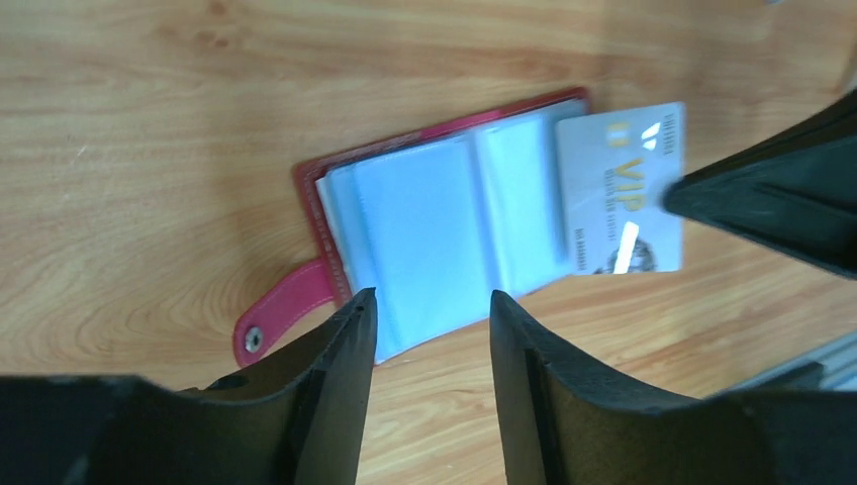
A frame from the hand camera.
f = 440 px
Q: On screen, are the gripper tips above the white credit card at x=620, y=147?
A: no
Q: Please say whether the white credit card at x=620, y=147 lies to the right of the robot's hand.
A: yes
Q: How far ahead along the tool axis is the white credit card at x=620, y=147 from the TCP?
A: about 8.3 centimeters
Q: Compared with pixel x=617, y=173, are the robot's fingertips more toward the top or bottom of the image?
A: bottom
